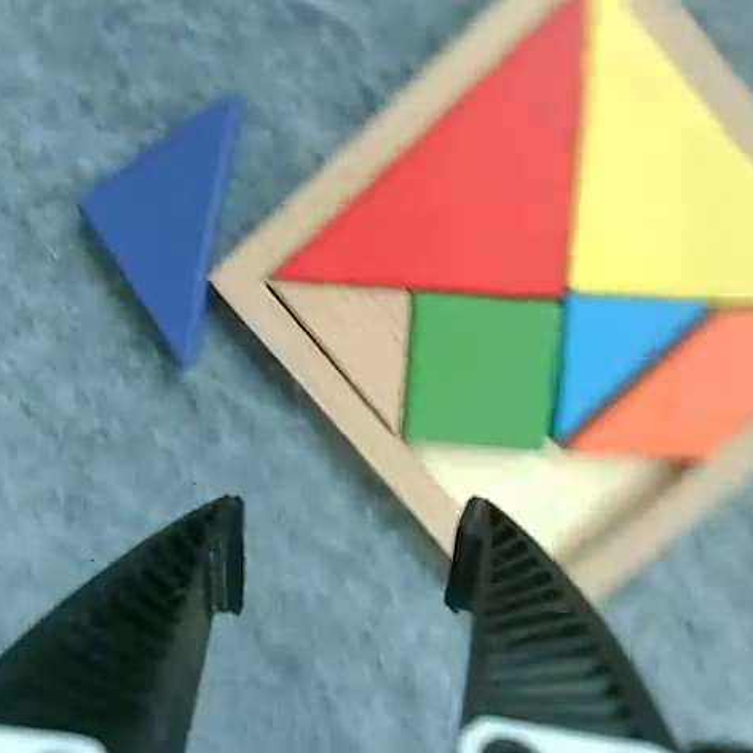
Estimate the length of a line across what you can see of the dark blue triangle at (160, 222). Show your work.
Actual size: about 3.3 cm
Opposite edges: (81, 208), (216, 232)
Apparent size = sqrt((216 - 81)^2 + (232 - 208)^2) = 137 px
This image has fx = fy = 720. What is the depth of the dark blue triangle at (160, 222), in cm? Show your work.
Depth = focal length * actual size / apparent size = 720 * 3.3 / 137 = 17.3 cm
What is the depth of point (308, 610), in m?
0.193
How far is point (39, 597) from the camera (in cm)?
19.5
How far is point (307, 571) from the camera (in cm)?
19.2
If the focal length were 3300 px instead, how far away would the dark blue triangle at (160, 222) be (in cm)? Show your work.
Depth = focal length * actual size / apparent size = 3300 * 3.3 / 137 = 79.5 cm
